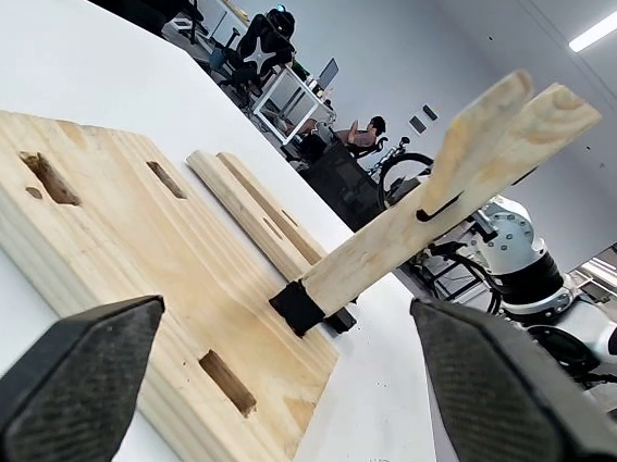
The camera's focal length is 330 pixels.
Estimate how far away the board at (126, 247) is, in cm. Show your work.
Real span ≈ 23.6 cm
Endpoints: (12, 113), (297, 446)
Span in pixels = √((297 - 12)² + (446 - 113)²) = 438 px
Depth = focal length × real span / span in pixels = 330 × 23.6 / 438 = 17.8 cm
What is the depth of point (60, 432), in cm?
5.6
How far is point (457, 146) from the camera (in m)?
0.182
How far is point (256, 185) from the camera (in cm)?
38.1
